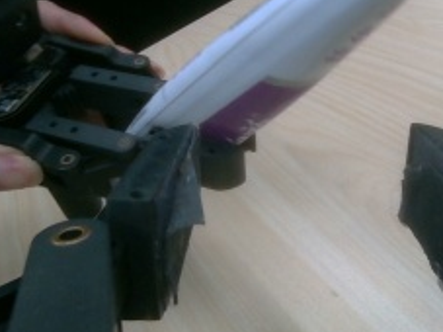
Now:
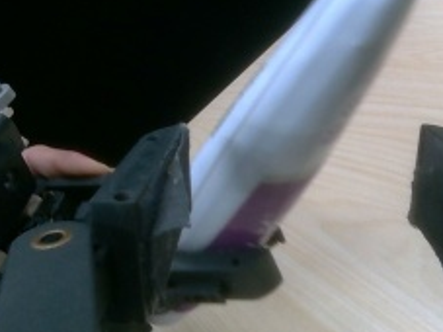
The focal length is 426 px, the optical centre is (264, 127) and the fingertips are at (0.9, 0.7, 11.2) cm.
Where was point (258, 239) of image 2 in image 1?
[238, 136]
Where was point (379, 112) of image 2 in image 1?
[365, 61]
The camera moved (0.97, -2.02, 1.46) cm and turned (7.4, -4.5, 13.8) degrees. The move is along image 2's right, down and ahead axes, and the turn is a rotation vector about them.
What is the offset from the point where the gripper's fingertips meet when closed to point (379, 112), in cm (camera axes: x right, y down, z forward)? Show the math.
Match in image 1: (365, 61)
Lens distortion: small
Corrected for the turn = (365, 61) rotated by (-7.4, 4.5, -13.8) degrees = (387, 89)
Parallax in y = 89 - 112 = -23 px
Pixels from centre = 89 - 127 = -38 px
Depth = (focal length * move down - pixels from centre * move ahead) / parallax = (426 * (-2.02) - (-38) * 1.46) / (-23) = (-860.52 - (-55.48)) / (-23) = -805.04 / (-23) = 35.0 cm
Right of the camera = (x - centre x) * depth / focal length = (379 - 264) * 35.0 / 426 = 9.4 cm
Down from the camera = (y - centre y) * depth / focal length = (112 - 127) * 35.0 / 426 = -1.2 cm
From the fingertips = (right, down, depth) - fingertips = (9.4, -1.2, 35.0) - (0.9, 0.7, 11.2) = (8.5, -1.9, 23.8) cm
Would closing now pinch that exact spot? no
